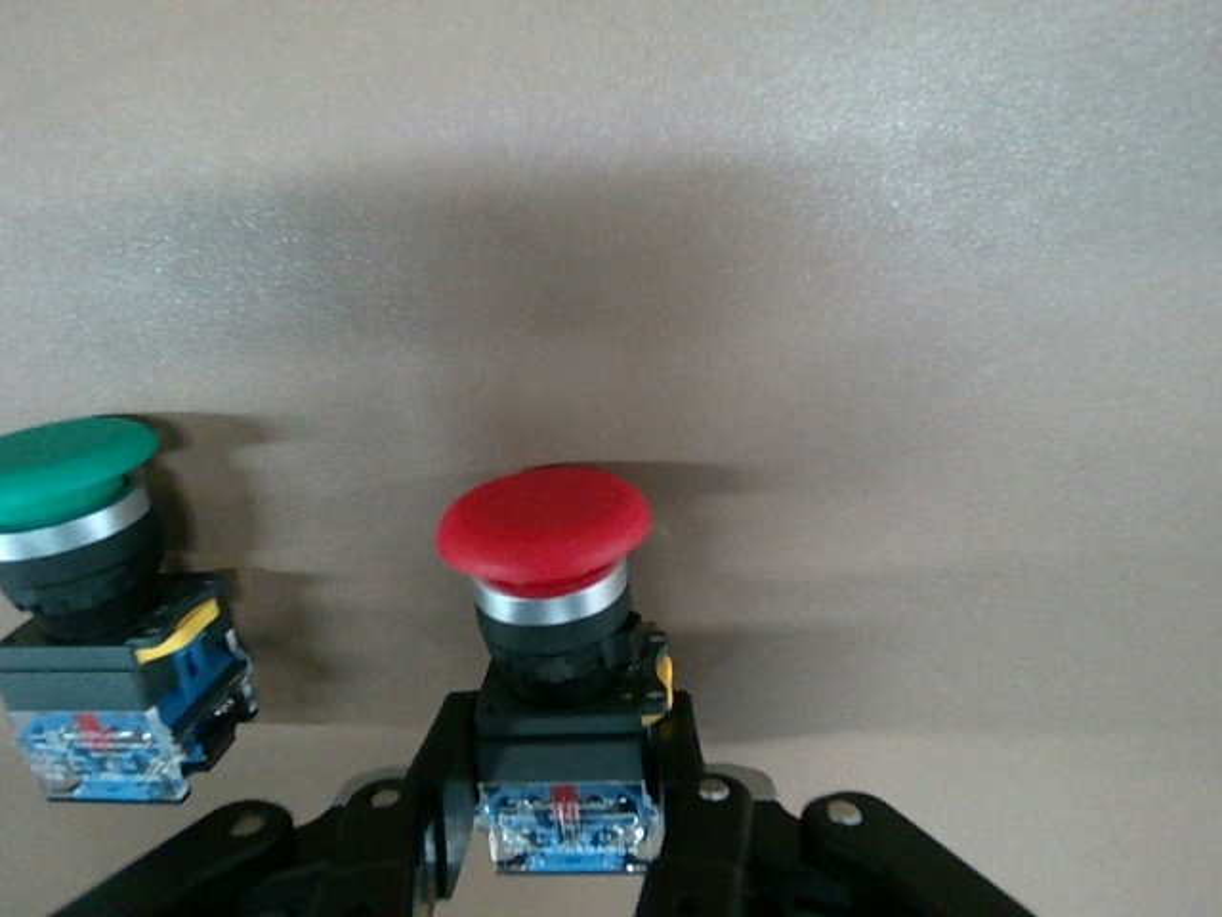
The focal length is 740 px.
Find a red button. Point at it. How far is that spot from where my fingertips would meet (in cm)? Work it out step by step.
Where the fingertips would meet: at (566, 730), depth ≈ 16.4 cm
Red button: at (541, 533), depth ≈ 13.3 cm
Ahead = object depth - fingertip depth = 13.3 - 16.4 = -3.1 cm
Right of the fingertips ≈ -0.3 cm
Down from the fingertips ≈ -4.7 cm
Straight-line distance = sqrt(ahead^2 + right^2 + down^2) = sqrt((-3.1)^2 + (-0.3)^2 + (-4.7)^2) = 5.6 cm
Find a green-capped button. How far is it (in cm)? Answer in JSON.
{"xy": [62, 469], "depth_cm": 14.1}
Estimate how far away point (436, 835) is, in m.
0.12
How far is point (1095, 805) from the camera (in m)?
0.17
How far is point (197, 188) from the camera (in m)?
0.14
